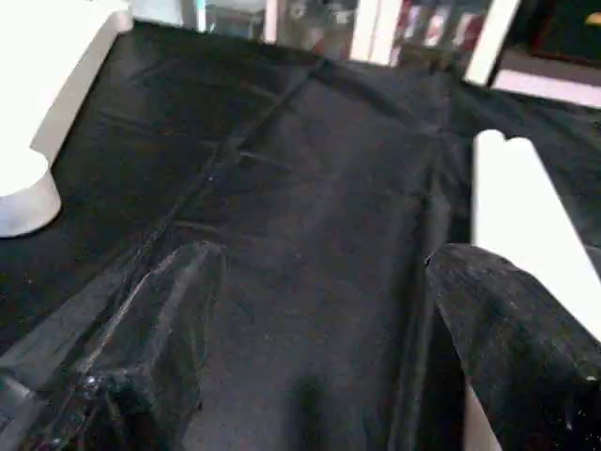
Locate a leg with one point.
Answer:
(526, 198)

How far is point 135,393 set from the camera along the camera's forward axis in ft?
0.202
